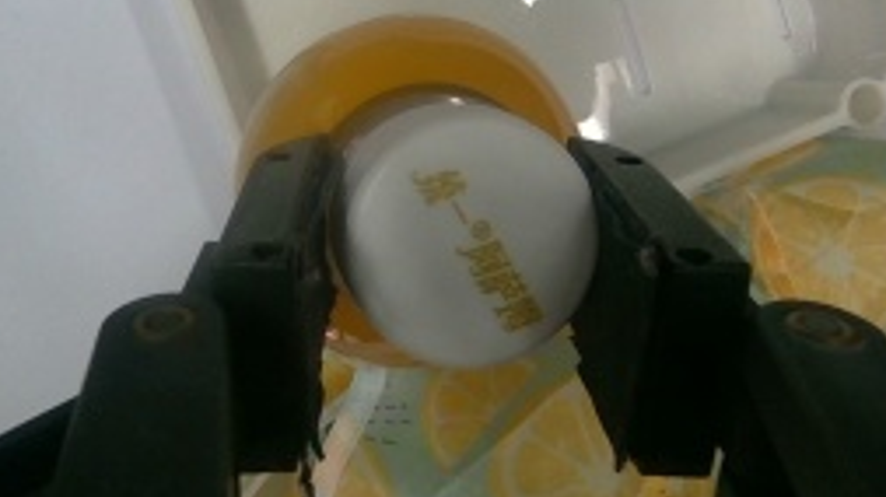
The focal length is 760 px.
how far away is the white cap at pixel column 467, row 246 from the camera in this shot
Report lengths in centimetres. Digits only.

9.2

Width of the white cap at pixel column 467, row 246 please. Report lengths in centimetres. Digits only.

3.1

